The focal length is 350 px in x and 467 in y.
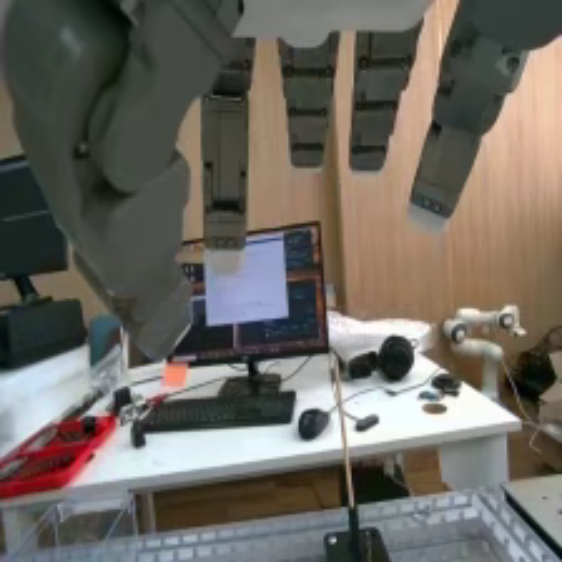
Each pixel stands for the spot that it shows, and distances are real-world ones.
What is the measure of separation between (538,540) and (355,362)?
0.732 metres

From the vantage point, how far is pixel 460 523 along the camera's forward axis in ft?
1.390

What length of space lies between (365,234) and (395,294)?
1.435 ft

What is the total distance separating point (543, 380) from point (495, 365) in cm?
57.0

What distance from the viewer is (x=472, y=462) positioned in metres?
0.785

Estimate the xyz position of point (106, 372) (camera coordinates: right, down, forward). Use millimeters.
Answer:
(-591, 233, 1136)

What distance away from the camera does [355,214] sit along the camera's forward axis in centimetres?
275.3

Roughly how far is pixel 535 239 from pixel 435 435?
8.881 feet

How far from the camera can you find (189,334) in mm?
1147

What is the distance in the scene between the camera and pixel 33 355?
111.0cm

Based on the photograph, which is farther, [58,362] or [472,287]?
[472,287]

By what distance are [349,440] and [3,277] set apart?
4.100ft

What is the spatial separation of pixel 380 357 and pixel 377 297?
5.708ft

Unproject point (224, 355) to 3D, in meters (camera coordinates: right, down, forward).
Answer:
(-0.197, 0.186, 1.128)

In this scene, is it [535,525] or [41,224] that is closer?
[535,525]

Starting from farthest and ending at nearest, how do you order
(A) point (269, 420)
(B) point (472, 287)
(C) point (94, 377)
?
1. (B) point (472, 287)
2. (C) point (94, 377)
3. (A) point (269, 420)

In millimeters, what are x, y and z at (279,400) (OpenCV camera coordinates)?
(-14, 261, 990)

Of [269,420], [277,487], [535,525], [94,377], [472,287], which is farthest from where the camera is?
[472,287]

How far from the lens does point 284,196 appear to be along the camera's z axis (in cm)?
286.1

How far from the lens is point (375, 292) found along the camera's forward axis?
2755mm

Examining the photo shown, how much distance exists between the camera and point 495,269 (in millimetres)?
2784

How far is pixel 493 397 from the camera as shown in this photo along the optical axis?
2545mm

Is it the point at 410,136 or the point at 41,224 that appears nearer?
the point at 41,224
